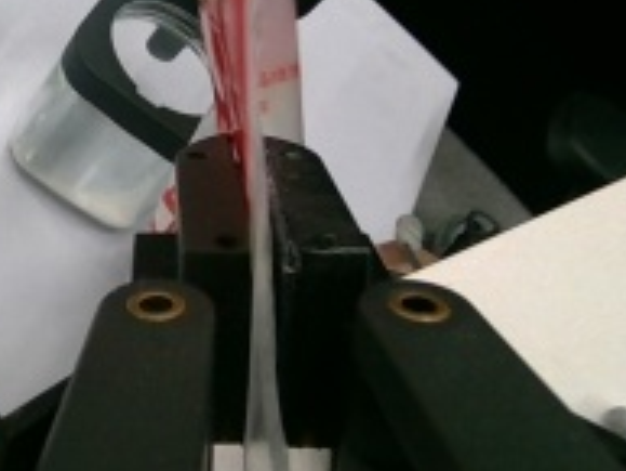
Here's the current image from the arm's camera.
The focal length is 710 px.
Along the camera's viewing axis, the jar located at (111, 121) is 26 cm out.
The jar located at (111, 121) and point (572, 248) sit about 17 cm from each other.
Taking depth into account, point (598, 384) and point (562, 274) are 2 cm apart.
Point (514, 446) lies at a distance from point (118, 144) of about 24 cm.
